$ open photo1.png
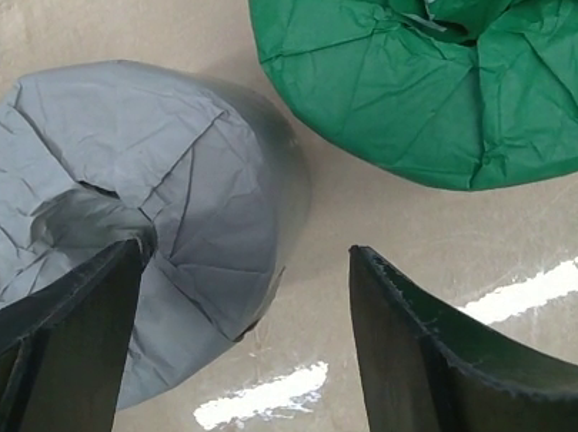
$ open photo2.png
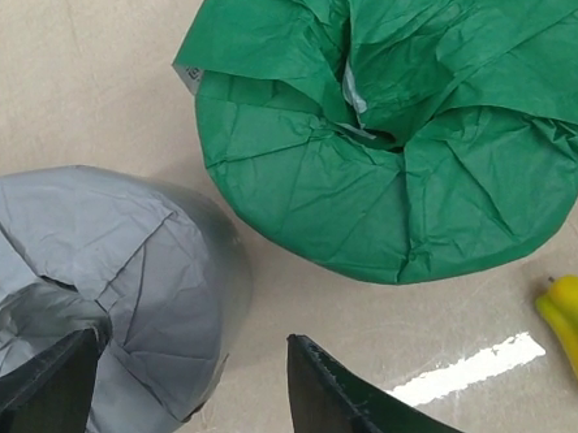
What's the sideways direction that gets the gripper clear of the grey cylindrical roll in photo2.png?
Right

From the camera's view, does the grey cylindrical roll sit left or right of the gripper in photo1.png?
Left

